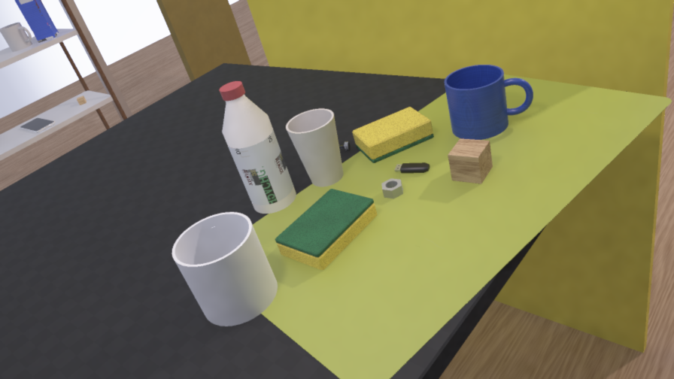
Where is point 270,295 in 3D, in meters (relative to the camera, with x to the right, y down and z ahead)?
(-0.074, 0.118, 0.602)

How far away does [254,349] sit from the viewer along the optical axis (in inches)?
21.79

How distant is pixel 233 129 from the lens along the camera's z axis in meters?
0.691

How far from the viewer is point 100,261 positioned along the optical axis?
2.520 ft

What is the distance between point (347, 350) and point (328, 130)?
316 millimetres

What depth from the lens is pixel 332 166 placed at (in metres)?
0.761

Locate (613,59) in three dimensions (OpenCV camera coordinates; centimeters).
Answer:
(47.0, -22.1, 91.7)

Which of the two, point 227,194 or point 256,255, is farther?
point 227,194

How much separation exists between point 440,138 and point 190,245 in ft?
1.314

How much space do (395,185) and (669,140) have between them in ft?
5.197

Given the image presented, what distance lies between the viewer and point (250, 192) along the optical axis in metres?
0.746

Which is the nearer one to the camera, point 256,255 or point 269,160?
point 256,255

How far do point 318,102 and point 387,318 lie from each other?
0.584 metres

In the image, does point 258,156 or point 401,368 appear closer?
point 401,368

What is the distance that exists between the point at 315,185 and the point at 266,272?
8.60 inches

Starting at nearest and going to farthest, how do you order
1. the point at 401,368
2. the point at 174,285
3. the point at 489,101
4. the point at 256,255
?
1. the point at 401,368
2. the point at 256,255
3. the point at 174,285
4. the point at 489,101

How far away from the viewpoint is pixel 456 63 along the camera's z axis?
44.30 inches

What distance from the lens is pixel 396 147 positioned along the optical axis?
2.612 feet

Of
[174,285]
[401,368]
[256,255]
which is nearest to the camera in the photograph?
[401,368]

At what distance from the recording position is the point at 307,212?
0.686 metres

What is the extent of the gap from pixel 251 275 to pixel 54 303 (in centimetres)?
32.0

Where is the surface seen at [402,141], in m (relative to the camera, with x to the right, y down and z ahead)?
(0.096, -0.070, 0.795)

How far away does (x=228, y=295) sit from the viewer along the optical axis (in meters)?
0.566
